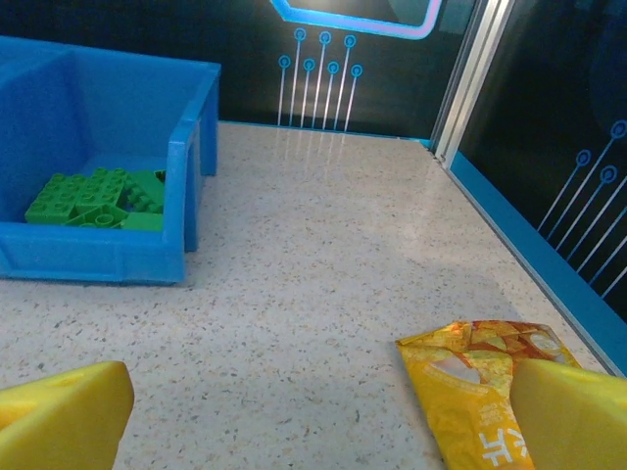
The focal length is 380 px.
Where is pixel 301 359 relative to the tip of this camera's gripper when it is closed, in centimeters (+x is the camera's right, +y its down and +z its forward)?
(-1.1, 4.7, 16.4)

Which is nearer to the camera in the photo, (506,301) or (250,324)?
(250,324)

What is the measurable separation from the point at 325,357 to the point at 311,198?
0.685 feet

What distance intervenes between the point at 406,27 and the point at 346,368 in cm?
50.7

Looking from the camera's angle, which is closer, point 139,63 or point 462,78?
point 139,63

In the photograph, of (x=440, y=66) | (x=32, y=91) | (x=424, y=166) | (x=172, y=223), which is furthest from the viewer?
(x=440, y=66)

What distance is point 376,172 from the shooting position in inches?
19.91

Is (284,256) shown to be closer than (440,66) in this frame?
Yes

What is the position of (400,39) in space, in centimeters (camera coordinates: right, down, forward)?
(12.6, -29.5, 56.4)

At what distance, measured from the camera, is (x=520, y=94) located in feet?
1.648

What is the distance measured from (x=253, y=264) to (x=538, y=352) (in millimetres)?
221

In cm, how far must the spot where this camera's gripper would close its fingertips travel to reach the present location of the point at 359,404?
16.1

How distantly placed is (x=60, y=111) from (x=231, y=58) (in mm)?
270

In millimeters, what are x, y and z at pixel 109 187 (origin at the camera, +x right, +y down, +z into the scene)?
(-185, -46, 342)

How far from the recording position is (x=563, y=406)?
75mm

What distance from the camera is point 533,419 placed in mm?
85

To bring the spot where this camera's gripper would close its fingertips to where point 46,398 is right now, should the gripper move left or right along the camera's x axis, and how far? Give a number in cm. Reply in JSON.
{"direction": "left", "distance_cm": 5.2}

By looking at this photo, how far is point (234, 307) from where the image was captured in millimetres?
285

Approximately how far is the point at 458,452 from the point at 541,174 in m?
0.376

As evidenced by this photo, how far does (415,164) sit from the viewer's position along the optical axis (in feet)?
1.800

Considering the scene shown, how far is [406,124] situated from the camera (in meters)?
0.646

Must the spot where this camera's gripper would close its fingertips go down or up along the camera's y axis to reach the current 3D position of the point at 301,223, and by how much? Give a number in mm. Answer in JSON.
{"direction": "up", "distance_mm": 50}

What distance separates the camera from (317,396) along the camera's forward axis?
0.238m

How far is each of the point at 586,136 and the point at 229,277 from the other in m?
0.393

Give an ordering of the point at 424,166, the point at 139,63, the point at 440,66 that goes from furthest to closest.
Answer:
the point at 440,66 > the point at 424,166 > the point at 139,63

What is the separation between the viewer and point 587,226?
394 millimetres

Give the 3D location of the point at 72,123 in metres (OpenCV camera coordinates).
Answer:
(-0.241, -0.114, 0.376)
